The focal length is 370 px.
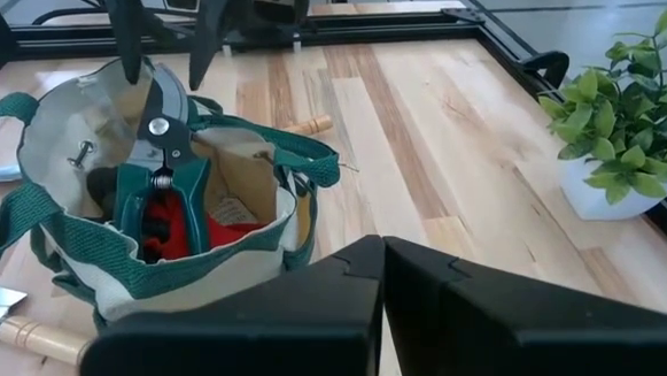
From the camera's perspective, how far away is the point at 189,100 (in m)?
0.255

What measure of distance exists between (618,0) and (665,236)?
14.414ft

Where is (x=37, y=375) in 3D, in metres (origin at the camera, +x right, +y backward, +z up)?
(-0.196, -0.253, -0.124)

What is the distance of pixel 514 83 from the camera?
1.748ft

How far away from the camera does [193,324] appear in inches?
1.50

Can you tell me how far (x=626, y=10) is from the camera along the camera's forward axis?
10.805 feet

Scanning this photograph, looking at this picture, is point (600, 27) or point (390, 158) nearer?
point (390, 158)

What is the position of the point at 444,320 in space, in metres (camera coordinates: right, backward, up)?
(0.019, -0.061, -0.022)

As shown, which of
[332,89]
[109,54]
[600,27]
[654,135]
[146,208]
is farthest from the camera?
[600,27]

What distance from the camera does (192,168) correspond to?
22.8 cm

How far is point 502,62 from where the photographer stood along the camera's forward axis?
56.9 centimetres

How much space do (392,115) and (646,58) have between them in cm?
25.6

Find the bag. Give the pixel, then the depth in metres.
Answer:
(192,274), 0.155 metres

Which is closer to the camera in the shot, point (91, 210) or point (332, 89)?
point (91, 210)

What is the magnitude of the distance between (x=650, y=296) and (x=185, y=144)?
1.234ft

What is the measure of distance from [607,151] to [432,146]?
18.6 cm

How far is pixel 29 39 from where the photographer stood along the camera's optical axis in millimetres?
570

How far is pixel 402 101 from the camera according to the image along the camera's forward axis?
493 millimetres
